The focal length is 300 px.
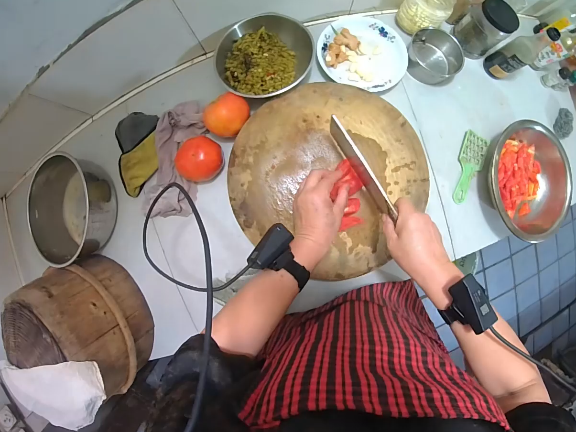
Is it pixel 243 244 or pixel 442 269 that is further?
pixel 243 244

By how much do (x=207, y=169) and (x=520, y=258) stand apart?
1.717 metres

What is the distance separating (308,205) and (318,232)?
0.142 feet

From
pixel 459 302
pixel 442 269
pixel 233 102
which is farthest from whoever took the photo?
pixel 233 102

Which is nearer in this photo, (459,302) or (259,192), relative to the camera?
(459,302)

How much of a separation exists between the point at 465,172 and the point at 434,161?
80 mm

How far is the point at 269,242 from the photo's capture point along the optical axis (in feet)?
1.317

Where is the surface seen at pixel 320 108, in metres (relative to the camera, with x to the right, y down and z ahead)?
(0.053, -0.198, 0.514)

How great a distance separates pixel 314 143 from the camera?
0.521 m

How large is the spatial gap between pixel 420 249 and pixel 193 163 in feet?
1.355

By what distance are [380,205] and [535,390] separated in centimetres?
40.7

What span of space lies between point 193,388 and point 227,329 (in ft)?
0.332

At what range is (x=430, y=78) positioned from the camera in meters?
0.517

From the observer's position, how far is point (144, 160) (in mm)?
570

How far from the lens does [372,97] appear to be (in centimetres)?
50.5

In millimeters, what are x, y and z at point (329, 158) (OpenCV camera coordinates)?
(73, -104, 519)

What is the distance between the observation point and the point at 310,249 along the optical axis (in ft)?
1.463

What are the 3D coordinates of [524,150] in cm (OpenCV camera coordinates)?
(54.4, -17.1, 51.6)

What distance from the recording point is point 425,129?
1.840ft

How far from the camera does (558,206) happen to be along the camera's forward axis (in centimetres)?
51.0

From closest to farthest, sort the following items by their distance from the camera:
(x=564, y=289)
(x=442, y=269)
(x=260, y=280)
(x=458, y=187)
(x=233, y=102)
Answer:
(x=442, y=269) < (x=260, y=280) < (x=233, y=102) < (x=458, y=187) < (x=564, y=289)

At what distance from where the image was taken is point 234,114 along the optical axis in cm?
49.6
